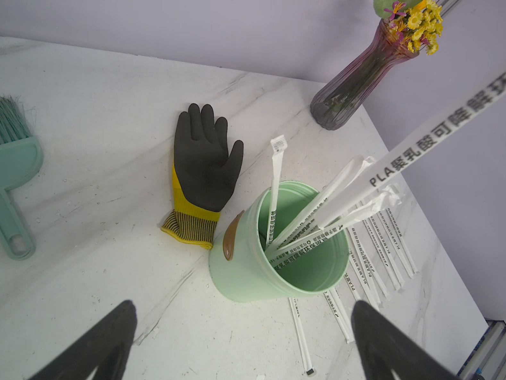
Is the separation between the mint-green storage container seen at (243, 267) and the tool tip below 0.3m?
(A) No (B) Yes
(B)
